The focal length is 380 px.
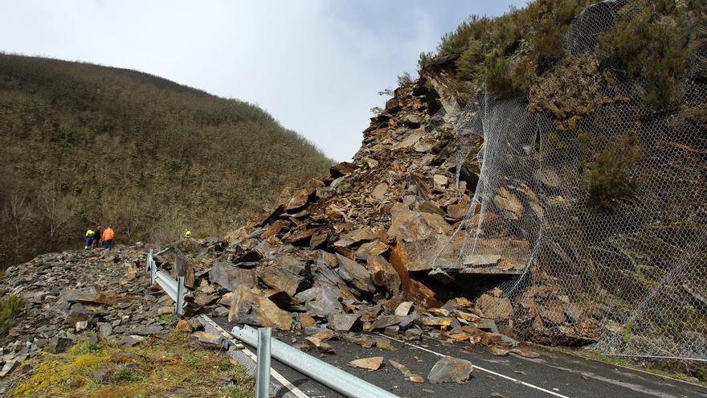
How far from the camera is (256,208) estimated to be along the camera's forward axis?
113 feet

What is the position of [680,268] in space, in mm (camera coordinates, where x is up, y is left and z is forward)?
(-1199, -5616, 6473)

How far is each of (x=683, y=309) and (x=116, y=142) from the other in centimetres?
4247

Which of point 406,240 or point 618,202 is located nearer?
point 618,202

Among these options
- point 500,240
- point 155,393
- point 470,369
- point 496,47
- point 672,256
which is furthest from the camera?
point 496,47

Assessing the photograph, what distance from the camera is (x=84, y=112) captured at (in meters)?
39.1

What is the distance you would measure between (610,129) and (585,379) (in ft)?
18.0

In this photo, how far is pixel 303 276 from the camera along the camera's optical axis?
8.14 metres

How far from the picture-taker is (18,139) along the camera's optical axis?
103 ft

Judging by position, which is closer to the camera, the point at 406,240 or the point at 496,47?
the point at 406,240

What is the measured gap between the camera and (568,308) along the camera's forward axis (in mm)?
7156

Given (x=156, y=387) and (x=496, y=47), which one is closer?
(x=156, y=387)

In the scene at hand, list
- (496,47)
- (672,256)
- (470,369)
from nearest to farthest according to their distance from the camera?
(470,369) → (672,256) → (496,47)

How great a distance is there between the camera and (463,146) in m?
11.4

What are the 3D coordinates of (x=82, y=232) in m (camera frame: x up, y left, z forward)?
(-2.22, 17.81, 24.78)

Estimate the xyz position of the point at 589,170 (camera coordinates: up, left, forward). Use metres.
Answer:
(0.59, -4.92, 7.87)

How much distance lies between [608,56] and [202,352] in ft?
33.6

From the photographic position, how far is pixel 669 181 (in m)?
7.14

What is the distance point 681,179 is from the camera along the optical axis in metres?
7.00

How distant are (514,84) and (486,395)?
8273 mm

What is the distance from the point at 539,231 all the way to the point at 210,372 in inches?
275

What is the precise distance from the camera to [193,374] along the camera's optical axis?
391 centimetres

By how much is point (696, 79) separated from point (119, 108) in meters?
50.0
